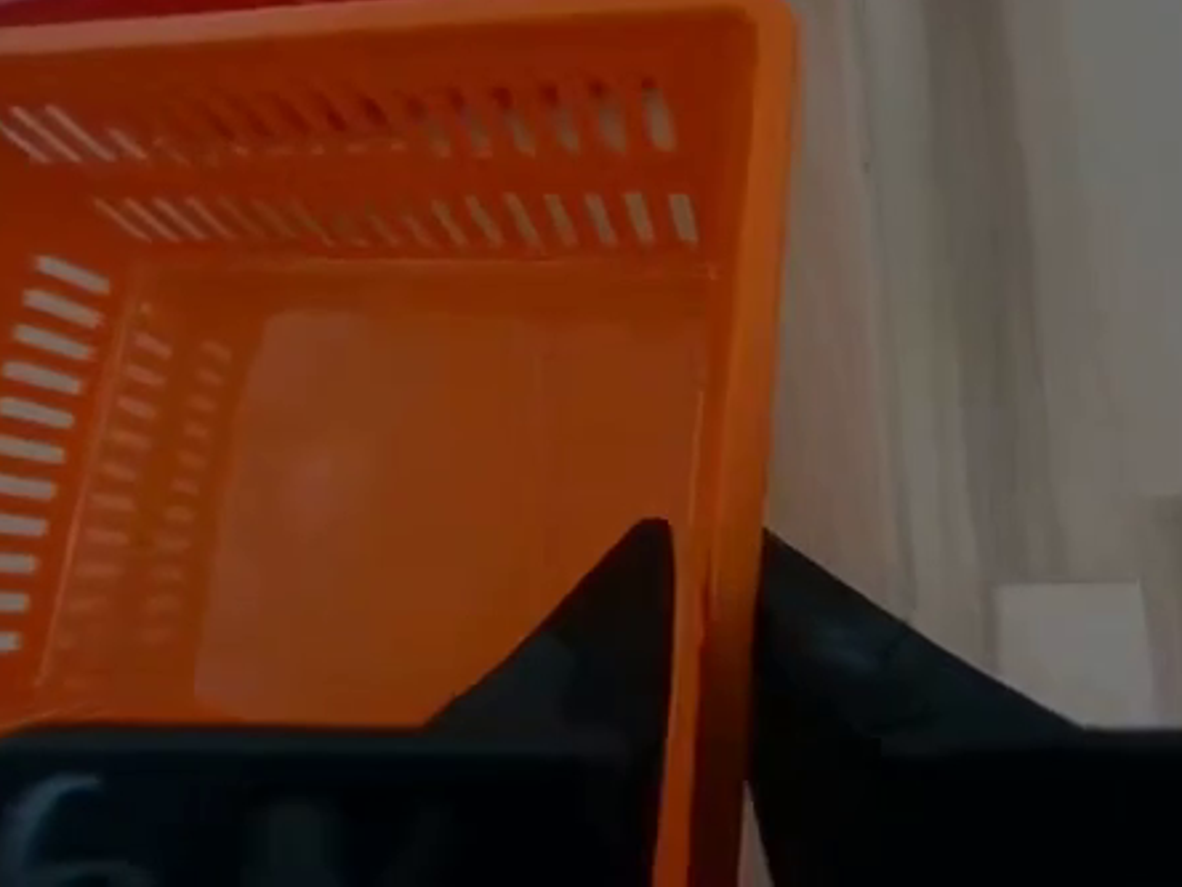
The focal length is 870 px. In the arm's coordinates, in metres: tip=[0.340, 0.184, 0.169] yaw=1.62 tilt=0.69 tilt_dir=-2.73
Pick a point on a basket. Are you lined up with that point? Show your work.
Basket: at (717, 542)
Spot straight below the gripper: (822, 630)
Error right in the image ≈ 0.006 m (as if seen from straight overhead; perspective puts the point's pixel left of the landing spot)
Error up in the image ≈ 0.000 m
Image right, in the arm's axes = (cos(yaw), sin(yaw)) = (cos(1.62), sin(1.62)) = (-0.049, 0.999)
Image up, in the arm's axes = (-sin(yaw), cos(yaw)) = (-0.999, -0.049)
Move = error right × image right + error up × image up = 0.006 × (-0.049, 0.999) + 0.000 × (-0.999, -0.049) = (0.000, 0.006) m
New position = tip + move = (0.340, 0.184) + (0.000, 0.006) = (0.340, 0.190) m
Length of the move = √(0.000² + 0.006²) = 0.006 m
Lined up (within 0.02 m)? 0.006 < 0.02, so yes
